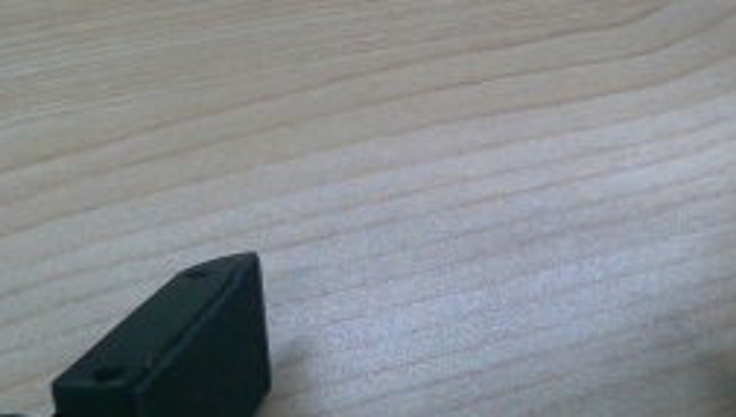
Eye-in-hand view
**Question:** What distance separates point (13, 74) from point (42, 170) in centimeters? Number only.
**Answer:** 3

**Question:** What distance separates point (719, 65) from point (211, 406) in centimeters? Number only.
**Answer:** 12

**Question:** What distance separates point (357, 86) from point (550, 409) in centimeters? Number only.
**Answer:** 8

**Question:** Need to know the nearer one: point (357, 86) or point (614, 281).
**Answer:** point (614, 281)

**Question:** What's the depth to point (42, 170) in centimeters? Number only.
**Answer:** 13

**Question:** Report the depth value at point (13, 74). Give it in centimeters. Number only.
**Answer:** 15

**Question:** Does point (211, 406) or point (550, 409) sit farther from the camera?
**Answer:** point (550, 409)

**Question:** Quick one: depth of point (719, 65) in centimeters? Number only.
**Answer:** 13

